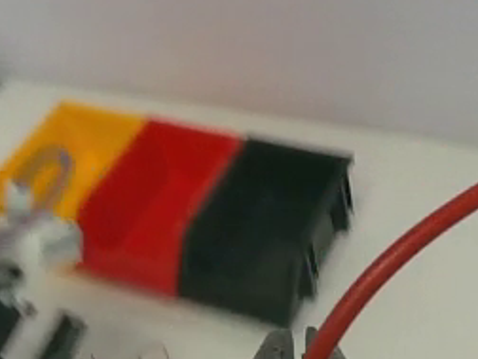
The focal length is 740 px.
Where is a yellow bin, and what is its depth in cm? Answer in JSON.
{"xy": [95, 133], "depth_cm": 86.4}
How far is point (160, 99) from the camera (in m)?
0.97
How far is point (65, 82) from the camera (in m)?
1.01
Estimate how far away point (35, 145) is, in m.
0.83
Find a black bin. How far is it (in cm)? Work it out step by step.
Pixel: (258, 242)
Endpoints: (204, 208), (331, 246)
Size in the image = √((331 - 204)² + (246 - 208)²) = 133 px
Actual size ≈ 13.0 cm
Depth = focal length · actual size / size in the image = 740 · 13.0 / 133 = 72.3 cm
